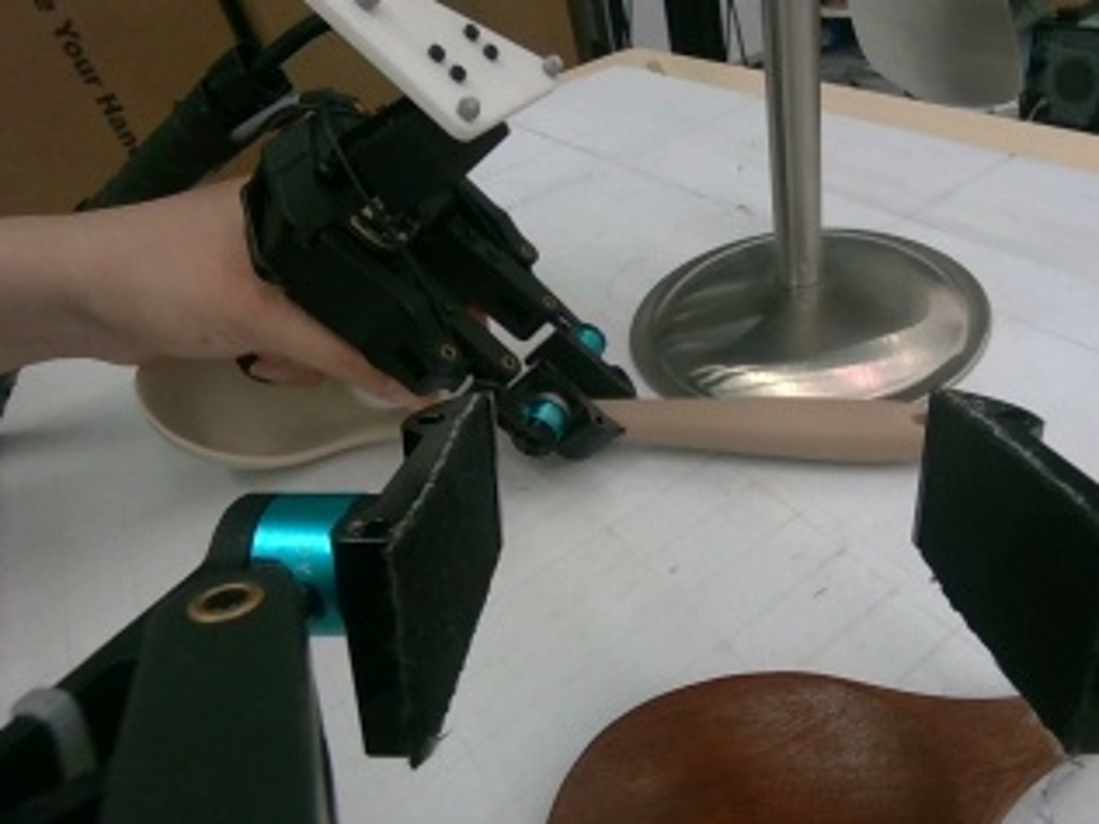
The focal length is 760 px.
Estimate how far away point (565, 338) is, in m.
0.27
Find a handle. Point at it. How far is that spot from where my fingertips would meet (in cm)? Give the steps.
Where the fingertips would meet: at (694, 460), depth ≈ 11.2 cm
Handle: at (749, 429), depth ≈ 25.2 cm
Ahead = object depth - fingertip depth = 25.2 - 11.2 = 14.0 cm
Right of the fingertips ≈ 3.0 cm
Down from the fingertips ≈ -0.2 cm
Straight-line distance = √(ahead² + right² + down²) = √(14.0² + 3.0² + (-0.2)²) = 14.3 cm
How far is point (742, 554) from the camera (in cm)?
23.3
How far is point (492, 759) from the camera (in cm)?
19.7
